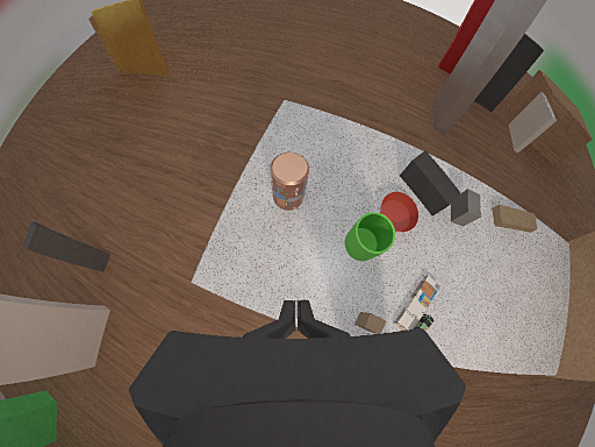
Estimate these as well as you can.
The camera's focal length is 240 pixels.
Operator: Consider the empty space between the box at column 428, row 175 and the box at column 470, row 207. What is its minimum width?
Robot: approximately 1 in
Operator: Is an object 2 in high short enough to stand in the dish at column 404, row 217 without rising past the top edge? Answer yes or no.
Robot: no
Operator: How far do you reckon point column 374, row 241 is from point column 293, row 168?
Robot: approximately 9 in
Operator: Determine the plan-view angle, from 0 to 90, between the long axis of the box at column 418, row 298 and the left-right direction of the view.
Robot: approximately 48°
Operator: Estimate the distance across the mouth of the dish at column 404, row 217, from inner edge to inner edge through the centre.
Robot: approximately 4 in
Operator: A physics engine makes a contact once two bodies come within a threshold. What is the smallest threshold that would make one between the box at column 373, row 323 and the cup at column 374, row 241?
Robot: approximately 4 in
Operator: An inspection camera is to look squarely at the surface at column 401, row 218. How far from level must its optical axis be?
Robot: approximately 90°
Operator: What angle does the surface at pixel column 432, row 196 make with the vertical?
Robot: approximately 1°
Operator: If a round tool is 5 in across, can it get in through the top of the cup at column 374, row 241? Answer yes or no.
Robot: no
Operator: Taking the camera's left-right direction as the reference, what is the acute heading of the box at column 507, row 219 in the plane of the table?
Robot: approximately 6°
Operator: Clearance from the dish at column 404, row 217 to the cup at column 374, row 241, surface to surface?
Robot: approximately 1 in
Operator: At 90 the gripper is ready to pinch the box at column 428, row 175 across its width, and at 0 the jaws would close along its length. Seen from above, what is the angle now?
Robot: approximately 54°
